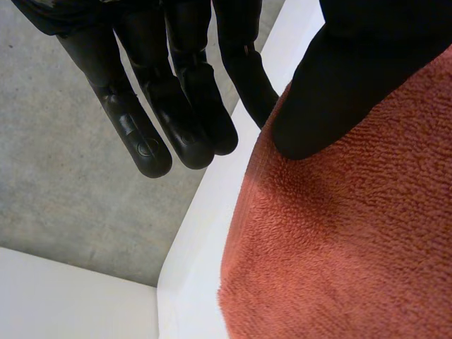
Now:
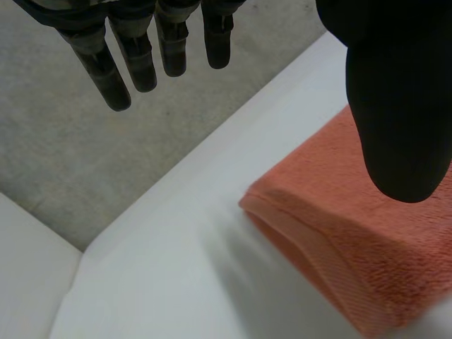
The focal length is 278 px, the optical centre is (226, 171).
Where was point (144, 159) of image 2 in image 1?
[175, 166]
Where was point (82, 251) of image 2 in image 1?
[155, 286]
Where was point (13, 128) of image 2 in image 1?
[30, 191]
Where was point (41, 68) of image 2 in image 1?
[27, 116]
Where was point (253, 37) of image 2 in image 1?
out of view
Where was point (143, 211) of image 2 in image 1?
[197, 224]
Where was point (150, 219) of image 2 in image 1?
[210, 231]
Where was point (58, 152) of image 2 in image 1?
[85, 196]
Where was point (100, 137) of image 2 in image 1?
[120, 162]
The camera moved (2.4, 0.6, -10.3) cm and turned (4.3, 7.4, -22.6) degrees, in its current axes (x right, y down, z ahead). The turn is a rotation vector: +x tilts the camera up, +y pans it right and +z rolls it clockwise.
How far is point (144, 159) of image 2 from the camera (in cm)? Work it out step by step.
Same point in image 1: (175, 166)
Lens distortion: small
With the camera's turn undone = (175, 166) rotated by (-4.3, -7.4, 22.6) degrees = (140, 160)
Parallax in x = 140 − 144 = -4 px, too small to triangulate
Estimated depth ≈ 63.3 cm
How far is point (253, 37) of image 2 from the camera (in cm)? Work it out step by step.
Same point in image 1: out of view, so can't triangulate
Estimated depth ≈ 64.1 cm
